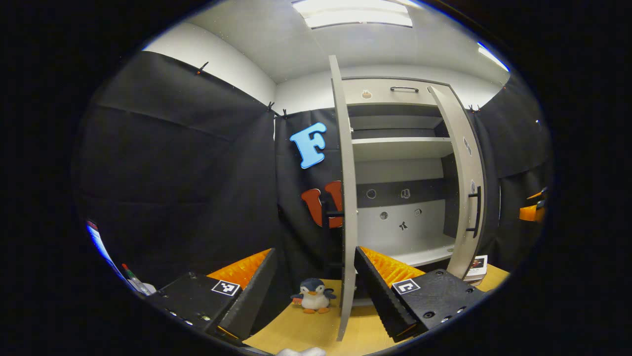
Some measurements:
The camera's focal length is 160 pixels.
Is the toy penguin more remote from the camera than the point at (365, 78)? If something is missing from the image, reply "n/a". yes
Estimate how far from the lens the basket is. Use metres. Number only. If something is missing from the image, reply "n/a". n/a
